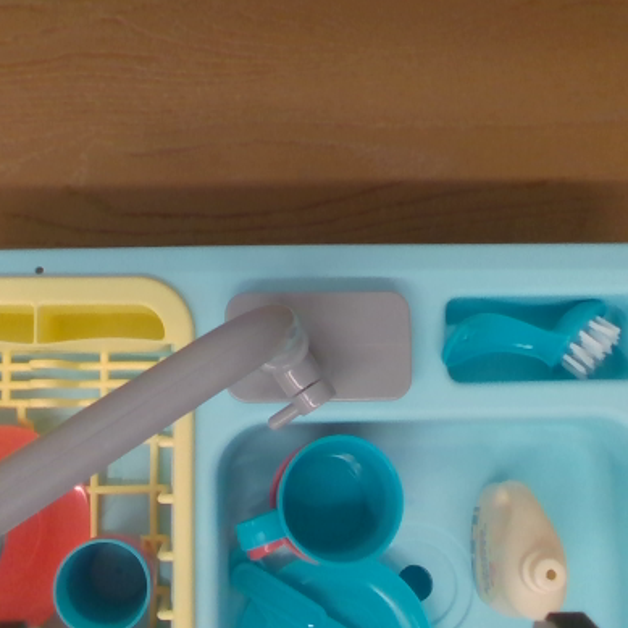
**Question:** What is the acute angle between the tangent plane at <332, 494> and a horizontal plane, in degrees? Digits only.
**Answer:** 6

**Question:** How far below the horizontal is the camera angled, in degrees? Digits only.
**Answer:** 84

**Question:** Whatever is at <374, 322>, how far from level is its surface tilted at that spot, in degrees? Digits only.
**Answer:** 4

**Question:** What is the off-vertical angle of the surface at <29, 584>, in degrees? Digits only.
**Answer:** 63

